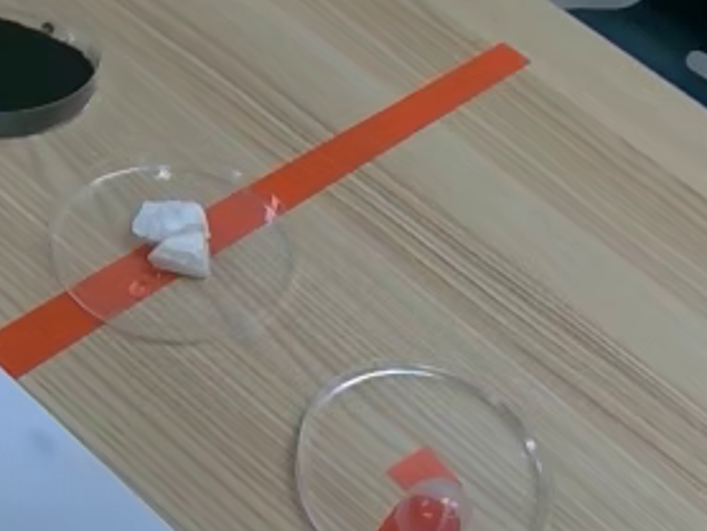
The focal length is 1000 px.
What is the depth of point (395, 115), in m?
0.474
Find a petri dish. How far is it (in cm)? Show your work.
Position in the image: (385, 428)
Edges: (298, 436), (544, 518)
Size in the image = √((544 - 298)² + (518 - 436)²) = 259 px
True size ≈ 9.2 cm
Depth = focal length · true size / size in the image = 1000 · 9.2 / 259 = 35.5 cm
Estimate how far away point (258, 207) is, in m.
0.410
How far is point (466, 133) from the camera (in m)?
0.482
